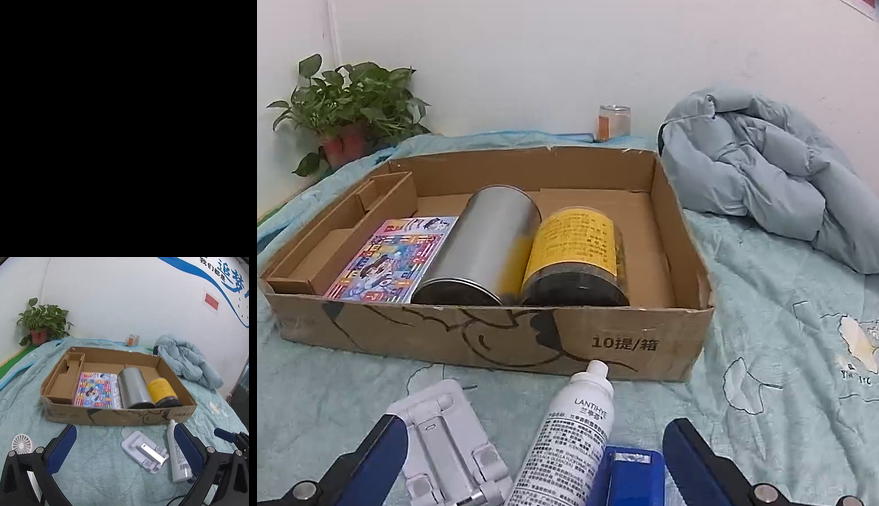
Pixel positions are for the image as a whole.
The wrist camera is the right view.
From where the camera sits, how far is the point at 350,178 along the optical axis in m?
0.605

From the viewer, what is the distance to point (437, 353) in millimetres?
247

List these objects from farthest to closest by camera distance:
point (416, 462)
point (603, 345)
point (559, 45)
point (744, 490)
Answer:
point (559, 45) → point (603, 345) → point (416, 462) → point (744, 490)

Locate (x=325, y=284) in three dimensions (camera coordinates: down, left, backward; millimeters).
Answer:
(21, 233, -276)

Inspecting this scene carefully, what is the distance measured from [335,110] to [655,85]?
2.557 ft

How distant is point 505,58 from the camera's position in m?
0.810

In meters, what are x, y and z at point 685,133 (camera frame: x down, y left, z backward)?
(-0.193, -0.186, -0.505)

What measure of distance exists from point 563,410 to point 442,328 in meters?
0.106

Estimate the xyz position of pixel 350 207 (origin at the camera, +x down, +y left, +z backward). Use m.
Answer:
(-0.076, 0.292, -0.406)

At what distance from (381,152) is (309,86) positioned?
0.331 meters

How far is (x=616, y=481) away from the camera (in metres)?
0.153

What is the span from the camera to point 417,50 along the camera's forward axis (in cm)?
79.4

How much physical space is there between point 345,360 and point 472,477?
17.5 cm

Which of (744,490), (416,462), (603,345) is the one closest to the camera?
(744,490)

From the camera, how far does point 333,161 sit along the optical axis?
0.784 m

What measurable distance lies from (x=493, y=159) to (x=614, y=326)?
1.200 ft

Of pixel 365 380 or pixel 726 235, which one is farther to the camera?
pixel 726 235

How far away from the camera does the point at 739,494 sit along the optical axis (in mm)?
59

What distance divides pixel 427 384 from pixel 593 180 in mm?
366

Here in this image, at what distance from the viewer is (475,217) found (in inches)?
11.39

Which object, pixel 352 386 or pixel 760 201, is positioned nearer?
pixel 352 386

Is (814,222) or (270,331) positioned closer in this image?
(270,331)

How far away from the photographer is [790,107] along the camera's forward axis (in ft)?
1.505
